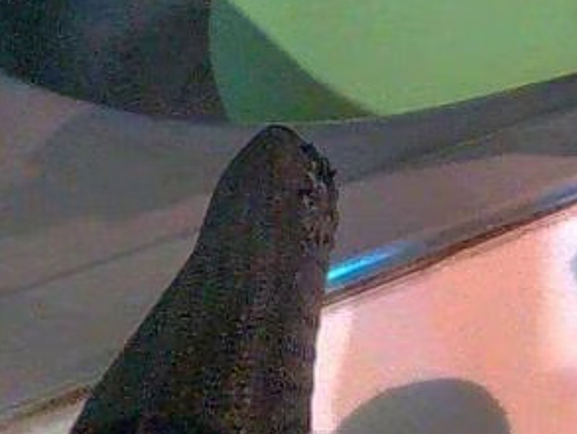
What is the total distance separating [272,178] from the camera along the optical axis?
3.51 inches

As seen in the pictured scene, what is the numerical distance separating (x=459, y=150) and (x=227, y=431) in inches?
4.43

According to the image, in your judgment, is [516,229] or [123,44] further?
[123,44]

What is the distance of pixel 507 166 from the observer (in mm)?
160

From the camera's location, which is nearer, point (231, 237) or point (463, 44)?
point (231, 237)

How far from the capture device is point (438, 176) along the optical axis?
0.159 m

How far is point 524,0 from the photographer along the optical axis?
24.4 centimetres

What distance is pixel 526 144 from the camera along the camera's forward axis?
164mm

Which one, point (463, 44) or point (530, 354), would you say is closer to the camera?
point (530, 354)

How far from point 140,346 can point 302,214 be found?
0.023 m

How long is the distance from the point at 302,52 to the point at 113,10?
0.158 metres

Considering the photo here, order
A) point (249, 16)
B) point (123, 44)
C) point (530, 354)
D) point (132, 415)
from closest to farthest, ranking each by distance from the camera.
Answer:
point (132, 415) → point (530, 354) → point (249, 16) → point (123, 44)

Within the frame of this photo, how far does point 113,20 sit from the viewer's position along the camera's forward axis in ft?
1.430

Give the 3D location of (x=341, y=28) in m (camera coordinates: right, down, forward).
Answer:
(0.021, -0.074, 0.309)

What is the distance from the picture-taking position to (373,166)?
16.3cm

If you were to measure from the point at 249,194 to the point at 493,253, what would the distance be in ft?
0.249

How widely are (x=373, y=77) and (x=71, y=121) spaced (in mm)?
147

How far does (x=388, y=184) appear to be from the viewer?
15.8cm

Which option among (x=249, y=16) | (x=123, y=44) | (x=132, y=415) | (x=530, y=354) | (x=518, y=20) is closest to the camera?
(x=132, y=415)

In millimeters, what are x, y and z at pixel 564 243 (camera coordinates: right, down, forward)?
(53, 5, 150)

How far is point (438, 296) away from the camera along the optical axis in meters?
0.144

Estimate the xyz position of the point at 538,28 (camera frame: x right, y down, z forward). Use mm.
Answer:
(79, -60, 241)
